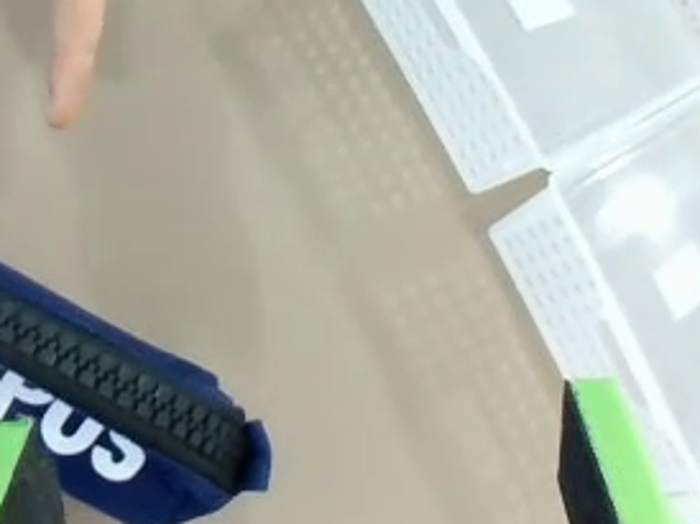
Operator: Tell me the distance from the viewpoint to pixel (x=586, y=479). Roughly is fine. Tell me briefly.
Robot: About 5 in from the camera.
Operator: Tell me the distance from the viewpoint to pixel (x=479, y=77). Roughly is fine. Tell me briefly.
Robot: About 18 in from the camera.
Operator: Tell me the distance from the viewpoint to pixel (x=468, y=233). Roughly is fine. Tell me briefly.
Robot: About 20 in from the camera.
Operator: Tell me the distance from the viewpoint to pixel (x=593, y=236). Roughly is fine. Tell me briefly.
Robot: About 22 in from the camera.
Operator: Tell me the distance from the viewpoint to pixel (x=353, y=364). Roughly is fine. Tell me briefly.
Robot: About 18 in from the camera.
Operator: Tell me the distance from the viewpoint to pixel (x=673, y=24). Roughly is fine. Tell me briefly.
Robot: About 26 in from the camera.
